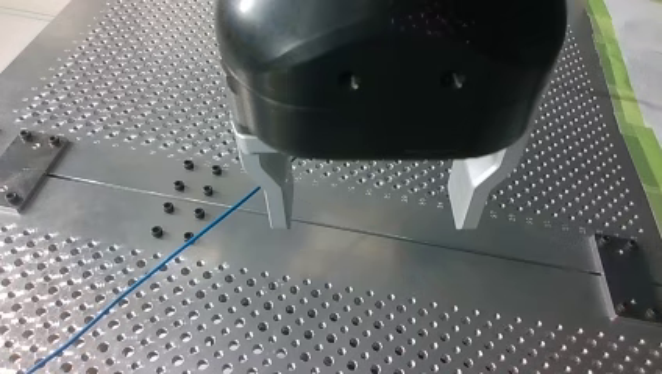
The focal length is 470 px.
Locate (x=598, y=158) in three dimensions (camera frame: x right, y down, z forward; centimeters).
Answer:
(33.3, -5.6, 60.6)

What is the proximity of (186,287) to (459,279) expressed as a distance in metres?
0.257

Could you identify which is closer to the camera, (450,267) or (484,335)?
(484,335)

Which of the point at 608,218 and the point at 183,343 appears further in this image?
the point at 608,218

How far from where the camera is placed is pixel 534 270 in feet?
1.583

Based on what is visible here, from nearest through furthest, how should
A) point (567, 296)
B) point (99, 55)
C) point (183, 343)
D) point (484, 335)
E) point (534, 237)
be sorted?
point (183, 343) → point (484, 335) → point (567, 296) → point (534, 237) → point (99, 55)

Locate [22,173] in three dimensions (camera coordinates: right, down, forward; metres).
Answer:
(-0.310, -0.028, 0.470)

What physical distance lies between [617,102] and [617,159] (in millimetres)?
132

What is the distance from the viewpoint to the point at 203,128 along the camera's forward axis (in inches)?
21.59

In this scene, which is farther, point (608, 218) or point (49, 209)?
point (608, 218)

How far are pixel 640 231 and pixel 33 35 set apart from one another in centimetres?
194.7

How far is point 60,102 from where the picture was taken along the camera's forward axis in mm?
545

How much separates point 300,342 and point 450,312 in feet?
0.465

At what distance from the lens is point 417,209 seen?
513mm

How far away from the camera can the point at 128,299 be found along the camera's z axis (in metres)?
0.408

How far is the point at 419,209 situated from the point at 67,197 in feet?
1.164

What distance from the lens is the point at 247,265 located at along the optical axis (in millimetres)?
443

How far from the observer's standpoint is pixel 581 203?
0.550 metres

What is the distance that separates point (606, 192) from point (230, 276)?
447mm

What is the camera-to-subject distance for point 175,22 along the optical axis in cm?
67.3

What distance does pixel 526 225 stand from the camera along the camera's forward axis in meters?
0.519

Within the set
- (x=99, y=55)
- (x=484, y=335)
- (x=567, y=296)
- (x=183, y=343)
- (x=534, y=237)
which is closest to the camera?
(x=183, y=343)

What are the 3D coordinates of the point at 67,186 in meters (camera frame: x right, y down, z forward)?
(-0.266, -0.015, 0.472)
